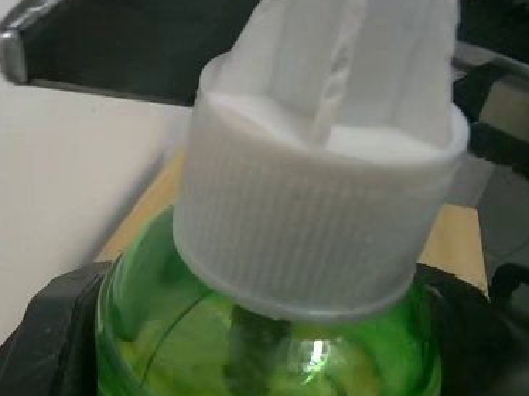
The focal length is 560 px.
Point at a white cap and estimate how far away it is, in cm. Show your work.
Location: (328, 136)
Endpoints: (204, 72), (463, 119)
Size in pixels = sqrt((463 - 204)^2 + (119 - 72)^2) = 263 px
Physical size: about 2.7 cm
Distance = focal length * physical size / size in pixels = 560 * 2.7 / 263 = 5.7 cm
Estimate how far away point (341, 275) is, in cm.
5.6
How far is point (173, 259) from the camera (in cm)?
6.5
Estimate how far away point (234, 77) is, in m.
0.06
